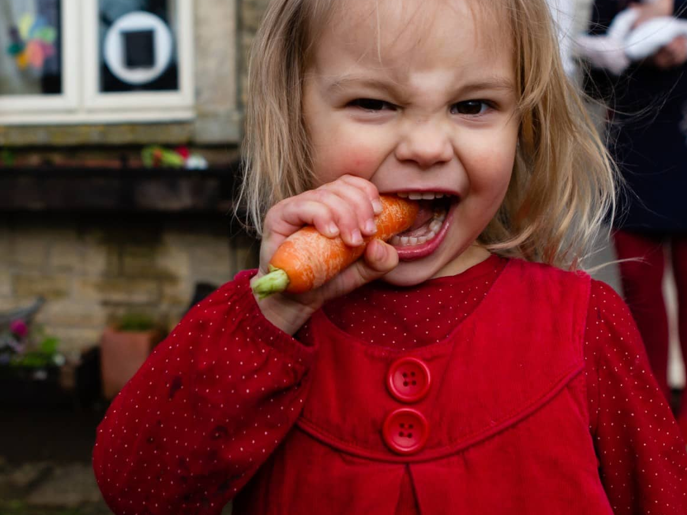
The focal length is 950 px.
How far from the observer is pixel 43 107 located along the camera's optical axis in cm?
520

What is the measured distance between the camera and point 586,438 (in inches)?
45.8

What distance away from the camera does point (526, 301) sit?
1.22 meters

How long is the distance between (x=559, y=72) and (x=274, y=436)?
0.60 meters

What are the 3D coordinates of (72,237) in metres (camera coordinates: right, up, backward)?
(-1.48, 0.11, -5.06)

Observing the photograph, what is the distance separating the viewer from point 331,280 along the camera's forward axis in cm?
104

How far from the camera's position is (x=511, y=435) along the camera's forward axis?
114 cm

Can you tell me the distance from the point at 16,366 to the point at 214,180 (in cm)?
139

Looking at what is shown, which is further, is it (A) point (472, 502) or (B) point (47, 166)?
(B) point (47, 166)

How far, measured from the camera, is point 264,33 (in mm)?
1207

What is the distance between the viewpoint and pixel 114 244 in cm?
501

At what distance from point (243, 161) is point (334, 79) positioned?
32cm

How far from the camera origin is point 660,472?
1.21 m

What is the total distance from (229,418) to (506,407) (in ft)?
1.08

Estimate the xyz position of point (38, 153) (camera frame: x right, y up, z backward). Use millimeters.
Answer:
(-1672, 568, -5034)

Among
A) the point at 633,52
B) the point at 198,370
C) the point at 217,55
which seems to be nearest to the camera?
the point at 198,370

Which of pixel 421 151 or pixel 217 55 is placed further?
pixel 217 55

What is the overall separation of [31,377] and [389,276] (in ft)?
12.7

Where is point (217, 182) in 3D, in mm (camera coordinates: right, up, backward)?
(-629, 372, -4625)

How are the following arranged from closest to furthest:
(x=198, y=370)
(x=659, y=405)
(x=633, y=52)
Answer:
(x=198, y=370), (x=659, y=405), (x=633, y=52)

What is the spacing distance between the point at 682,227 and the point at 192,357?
2.62m

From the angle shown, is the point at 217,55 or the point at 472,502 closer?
the point at 472,502

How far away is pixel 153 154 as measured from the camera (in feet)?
15.7
